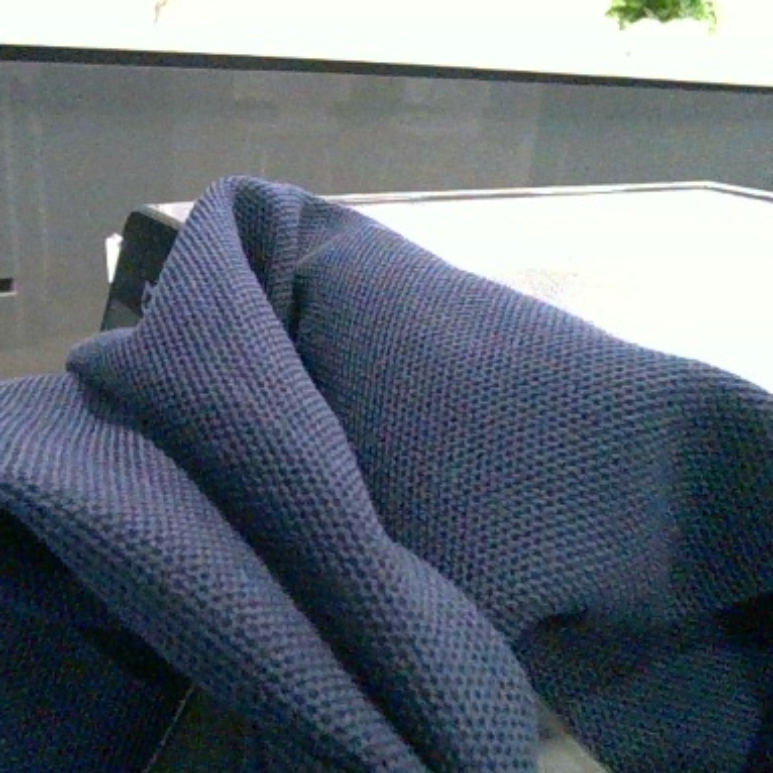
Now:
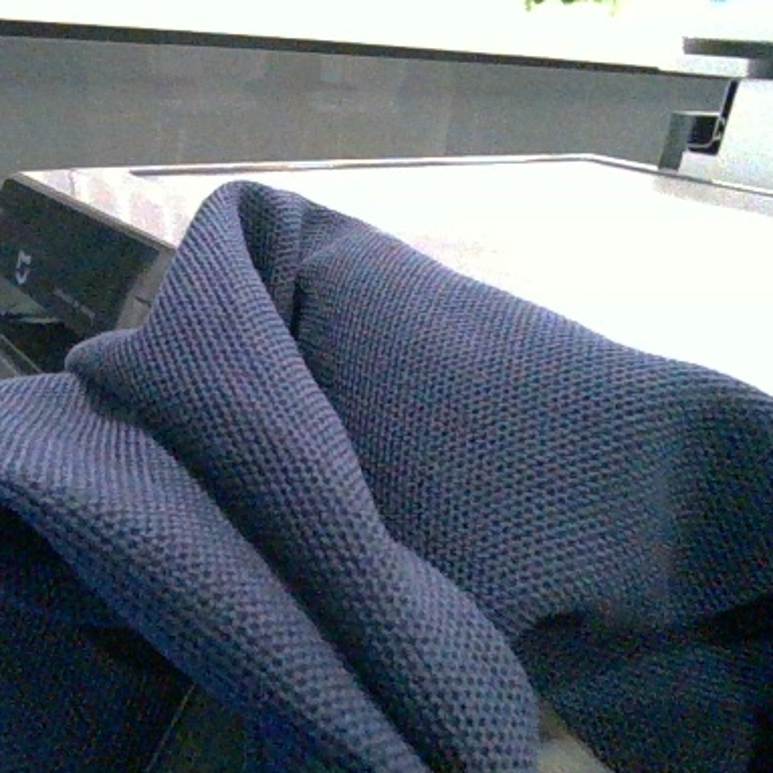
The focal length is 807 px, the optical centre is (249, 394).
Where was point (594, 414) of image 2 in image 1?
moved
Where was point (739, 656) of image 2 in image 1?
on the gripper
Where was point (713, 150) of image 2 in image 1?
out of view
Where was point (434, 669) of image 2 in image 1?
on the gripper
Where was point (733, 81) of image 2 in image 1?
out of view
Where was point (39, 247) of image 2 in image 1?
hidden
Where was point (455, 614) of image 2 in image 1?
on the gripper
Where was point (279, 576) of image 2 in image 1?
on the gripper
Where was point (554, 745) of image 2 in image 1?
on the gripper
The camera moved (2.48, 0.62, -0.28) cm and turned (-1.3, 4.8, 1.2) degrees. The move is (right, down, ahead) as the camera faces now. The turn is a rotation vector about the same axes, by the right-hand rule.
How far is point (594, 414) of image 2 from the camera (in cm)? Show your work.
Match in image 1: it moved, so can't triangulate
Depth ≈ 7.4 cm
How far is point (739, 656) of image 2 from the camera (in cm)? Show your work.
Match in image 1: it moves with the camera, so can't triangulate
Depth ≈ 8.4 cm
